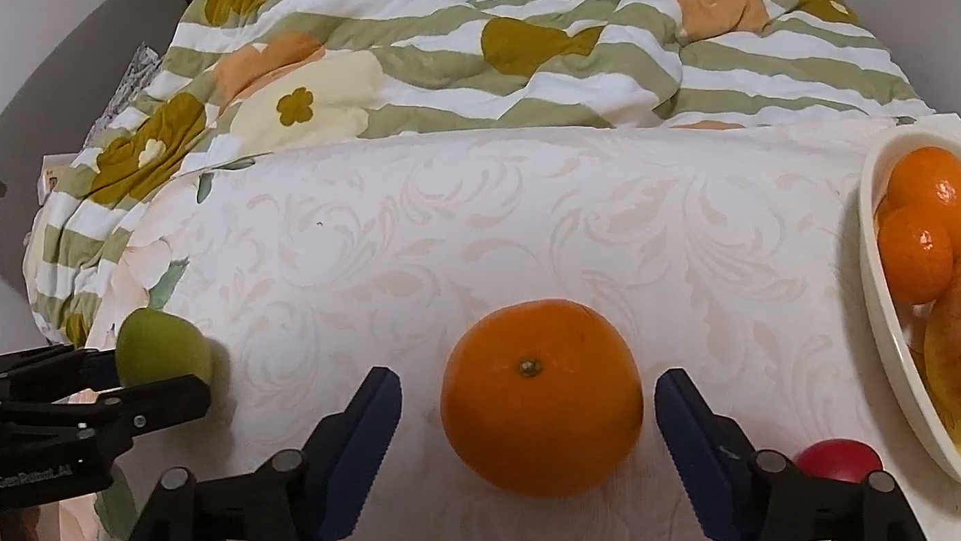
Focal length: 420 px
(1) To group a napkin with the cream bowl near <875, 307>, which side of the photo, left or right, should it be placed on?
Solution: right
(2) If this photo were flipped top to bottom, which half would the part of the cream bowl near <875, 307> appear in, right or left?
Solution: right
